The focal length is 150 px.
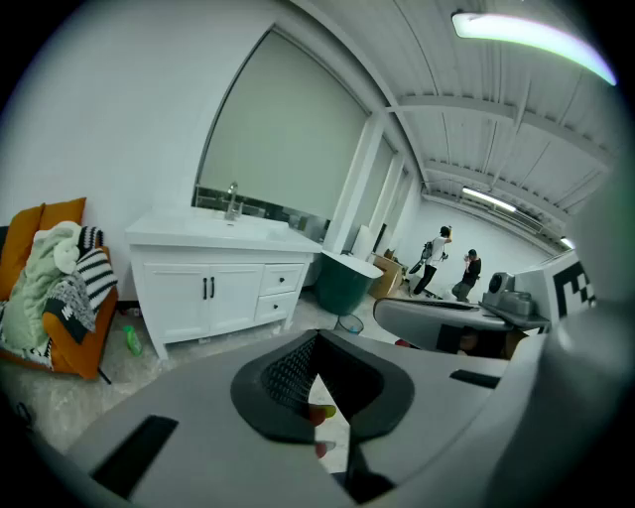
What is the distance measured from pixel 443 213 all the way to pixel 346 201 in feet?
11.54

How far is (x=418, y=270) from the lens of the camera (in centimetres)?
337.6

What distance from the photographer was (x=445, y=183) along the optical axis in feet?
9.17

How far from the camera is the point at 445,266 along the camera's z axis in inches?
131.93

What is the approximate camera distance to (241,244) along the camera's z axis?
0.65 m

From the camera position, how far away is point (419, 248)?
3.82 metres

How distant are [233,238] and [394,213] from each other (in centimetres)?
349.1

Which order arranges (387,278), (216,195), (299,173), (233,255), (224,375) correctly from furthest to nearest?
(387,278) → (299,173) → (216,195) → (233,255) → (224,375)

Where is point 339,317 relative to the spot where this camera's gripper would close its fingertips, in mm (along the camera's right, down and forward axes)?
(193, 481, 1118)

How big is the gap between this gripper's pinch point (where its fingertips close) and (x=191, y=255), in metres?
0.69

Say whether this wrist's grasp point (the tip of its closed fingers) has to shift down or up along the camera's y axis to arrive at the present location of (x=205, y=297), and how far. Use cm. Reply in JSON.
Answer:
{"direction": "down", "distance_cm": 15.8}

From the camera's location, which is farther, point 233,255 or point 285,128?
point 285,128

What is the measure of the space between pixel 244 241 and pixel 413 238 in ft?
14.95

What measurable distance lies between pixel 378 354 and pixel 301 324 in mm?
1402

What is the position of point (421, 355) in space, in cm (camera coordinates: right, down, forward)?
(5.5, 5.3, 6.1)

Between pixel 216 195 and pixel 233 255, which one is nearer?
pixel 233 255

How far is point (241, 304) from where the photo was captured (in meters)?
0.81

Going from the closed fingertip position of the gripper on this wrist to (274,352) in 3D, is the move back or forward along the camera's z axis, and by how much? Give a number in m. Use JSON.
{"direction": "back", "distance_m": 0.038}

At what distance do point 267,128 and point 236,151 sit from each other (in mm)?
334

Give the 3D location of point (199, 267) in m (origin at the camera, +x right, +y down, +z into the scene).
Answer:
(-0.529, 0.056, 0.581)

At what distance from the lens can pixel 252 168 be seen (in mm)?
1102

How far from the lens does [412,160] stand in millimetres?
2476

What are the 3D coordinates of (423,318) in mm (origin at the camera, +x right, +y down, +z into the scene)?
(73, 44, 86)

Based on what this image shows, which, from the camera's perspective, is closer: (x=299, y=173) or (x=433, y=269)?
(x=299, y=173)

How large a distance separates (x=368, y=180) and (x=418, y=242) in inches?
110.91

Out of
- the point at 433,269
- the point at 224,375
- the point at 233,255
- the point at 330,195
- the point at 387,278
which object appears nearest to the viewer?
the point at 224,375

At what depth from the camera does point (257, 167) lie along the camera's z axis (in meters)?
1.13
